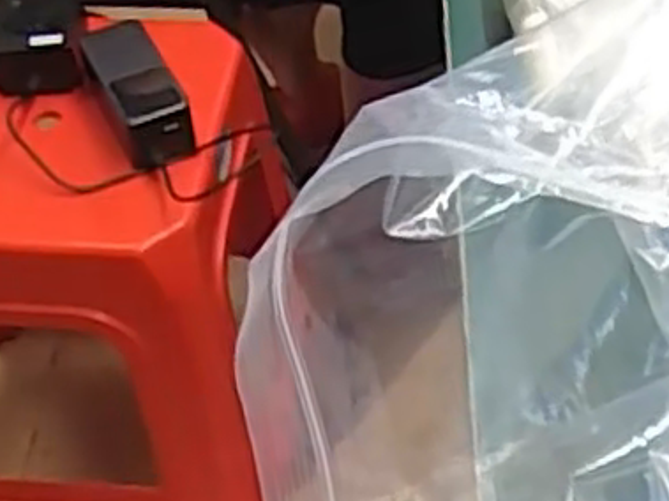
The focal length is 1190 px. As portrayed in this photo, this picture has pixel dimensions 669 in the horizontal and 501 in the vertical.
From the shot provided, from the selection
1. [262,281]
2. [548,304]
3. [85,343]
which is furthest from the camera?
[85,343]

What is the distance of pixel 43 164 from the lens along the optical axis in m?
0.95

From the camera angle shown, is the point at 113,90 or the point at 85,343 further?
the point at 85,343

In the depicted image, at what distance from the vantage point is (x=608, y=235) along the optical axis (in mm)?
344

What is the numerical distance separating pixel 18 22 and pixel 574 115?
781 millimetres

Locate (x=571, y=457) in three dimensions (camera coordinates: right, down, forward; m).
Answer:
(0.067, 0.058, 0.336)

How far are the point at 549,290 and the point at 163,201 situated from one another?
22.88 inches

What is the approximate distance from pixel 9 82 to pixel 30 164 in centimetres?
8.6

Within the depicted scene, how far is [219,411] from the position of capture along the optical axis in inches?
39.66

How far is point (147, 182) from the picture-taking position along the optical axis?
92.4 cm

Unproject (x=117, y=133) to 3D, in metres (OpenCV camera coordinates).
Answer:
(-0.171, -0.092, 0.934)

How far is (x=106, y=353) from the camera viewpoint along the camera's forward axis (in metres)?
1.45

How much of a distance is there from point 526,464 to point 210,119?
2.642 ft

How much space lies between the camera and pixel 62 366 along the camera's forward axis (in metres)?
1.45

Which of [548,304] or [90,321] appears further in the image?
[90,321]

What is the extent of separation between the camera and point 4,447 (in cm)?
146.7

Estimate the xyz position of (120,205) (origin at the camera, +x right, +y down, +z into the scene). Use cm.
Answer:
(-16.2, -3.5, 90.6)

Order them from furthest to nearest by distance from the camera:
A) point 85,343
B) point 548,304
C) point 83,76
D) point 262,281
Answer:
point 85,343 → point 83,76 → point 548,304 → point 262,281

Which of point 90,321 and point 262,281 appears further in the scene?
point 90,321

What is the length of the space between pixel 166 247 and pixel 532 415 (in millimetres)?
566

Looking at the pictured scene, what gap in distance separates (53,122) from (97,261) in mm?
164

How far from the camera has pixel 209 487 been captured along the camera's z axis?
1055 mm

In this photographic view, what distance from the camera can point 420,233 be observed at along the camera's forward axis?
1.004ft
